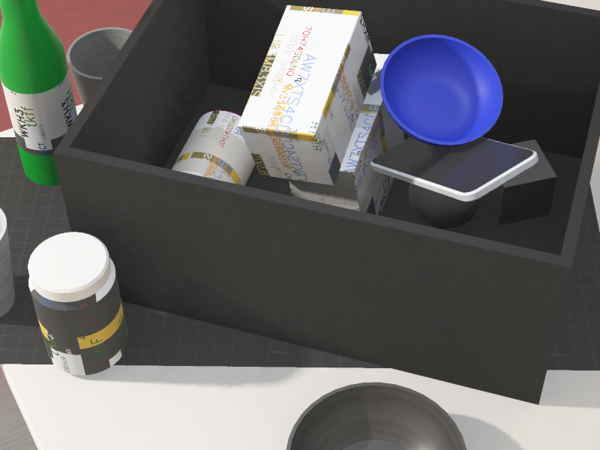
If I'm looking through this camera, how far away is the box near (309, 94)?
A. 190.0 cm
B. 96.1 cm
B. 96.1 cm
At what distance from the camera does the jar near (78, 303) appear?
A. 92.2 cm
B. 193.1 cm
A. 92.2 cm
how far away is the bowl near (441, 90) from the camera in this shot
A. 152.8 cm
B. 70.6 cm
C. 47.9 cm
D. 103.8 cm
D. 103.8 cm
